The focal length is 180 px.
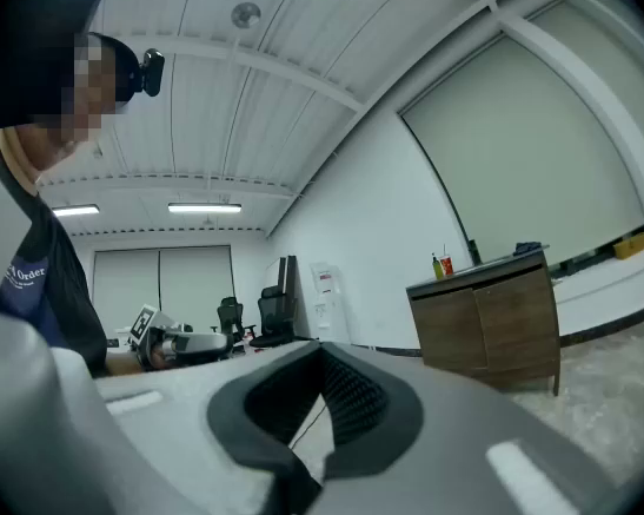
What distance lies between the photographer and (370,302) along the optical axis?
199.7cm

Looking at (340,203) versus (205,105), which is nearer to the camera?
(205,105)

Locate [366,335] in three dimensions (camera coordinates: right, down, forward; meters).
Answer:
(0.545, 0.951, 2.034)

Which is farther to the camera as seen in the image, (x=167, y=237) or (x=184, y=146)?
(x=167, y=237)

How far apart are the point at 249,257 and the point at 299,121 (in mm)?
3331

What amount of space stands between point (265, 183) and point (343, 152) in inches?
57.65

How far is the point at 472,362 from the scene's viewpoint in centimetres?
69.2

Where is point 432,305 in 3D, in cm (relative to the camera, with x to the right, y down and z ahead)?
(63.6, 28.0, 90.7)

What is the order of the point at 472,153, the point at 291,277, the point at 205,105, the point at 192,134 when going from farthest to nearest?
the point at 291,277 → the point at 192,134 → the point at 205,105 → the point at 472,153

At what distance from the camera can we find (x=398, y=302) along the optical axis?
1.693 meters

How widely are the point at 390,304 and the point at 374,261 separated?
1.649ft

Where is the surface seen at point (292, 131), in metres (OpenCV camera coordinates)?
(-0.391, -1.673, 2.038)

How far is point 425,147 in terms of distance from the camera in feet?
4.915

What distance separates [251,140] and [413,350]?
3138mm

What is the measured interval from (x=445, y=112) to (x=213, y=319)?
5194 millimetres

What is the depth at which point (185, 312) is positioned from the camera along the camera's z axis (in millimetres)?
3266

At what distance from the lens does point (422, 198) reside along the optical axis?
57.18 inches

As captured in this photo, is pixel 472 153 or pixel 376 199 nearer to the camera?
pixel 472 153

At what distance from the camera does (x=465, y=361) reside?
72.3 cm

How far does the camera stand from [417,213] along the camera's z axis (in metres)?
1.505

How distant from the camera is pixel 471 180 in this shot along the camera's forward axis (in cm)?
119.1

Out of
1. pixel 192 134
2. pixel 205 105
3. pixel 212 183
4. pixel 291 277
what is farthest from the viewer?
pixel 291 277

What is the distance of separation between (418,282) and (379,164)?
1339 millimetres
